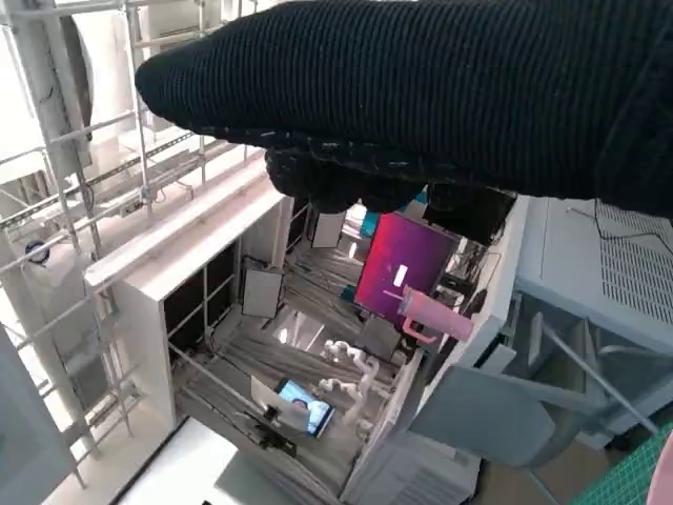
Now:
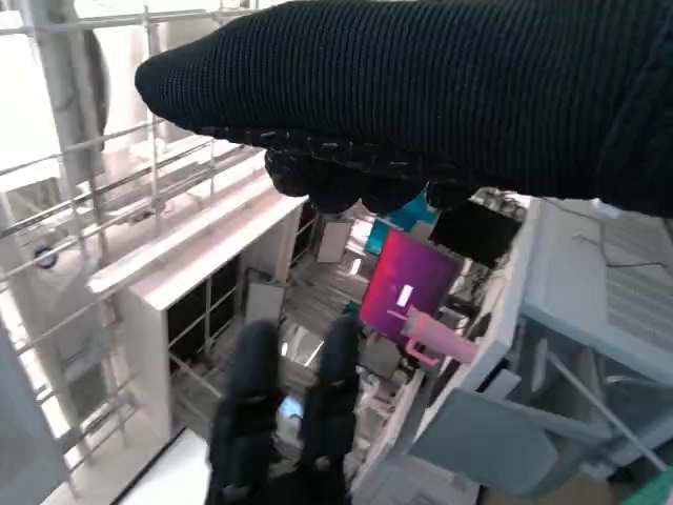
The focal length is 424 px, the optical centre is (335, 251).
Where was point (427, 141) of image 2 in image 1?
on the gripper
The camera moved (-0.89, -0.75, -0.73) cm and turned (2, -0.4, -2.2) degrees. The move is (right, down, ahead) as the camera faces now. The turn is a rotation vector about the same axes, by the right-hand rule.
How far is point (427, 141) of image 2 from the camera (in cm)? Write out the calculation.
Same point in image 1: it moves with the camera, so can't triangulate
Depth ≈ 6.6 cm
